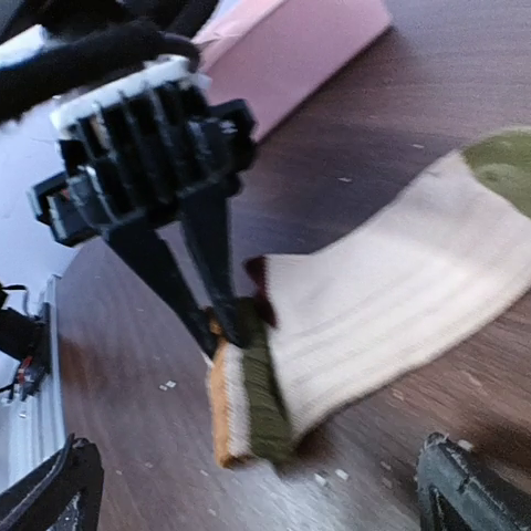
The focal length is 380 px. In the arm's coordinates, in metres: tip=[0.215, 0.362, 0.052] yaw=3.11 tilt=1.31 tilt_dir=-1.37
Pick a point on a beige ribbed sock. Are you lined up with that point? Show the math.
Beige ribbed sock: at (371, 306)
Going straight down, the gripper lands at: (342, 484)
Gap right in the image ≈ 0.027 m
Gap up in the image ≈ 0.066 m
Image right, in the arm's axes = (cos(yaw), sin(yaw)) = (cos(3.11), sin(3.11)) = (-1.000, 0.032)
Image up, in the arm's axes = (-sin(yaw), cos(yaw)) = (-0.032, -1.000)
Move = gap right · image right + gap up · image up = 0.027 · (-1.000, 0.032) + 0.066 · (-0.032, -1.000) = (-0.029, -0.065) m
Goal = tip + move = (0.215, 0.362) + (-0.029, -0.065) = (0.186, 0.297) m
Length of the move = √((-0.029)² + (-0.065)²) = 0.071 m
Lined up (within 0.02 m)? 0.071 ≥ 0.02, so no
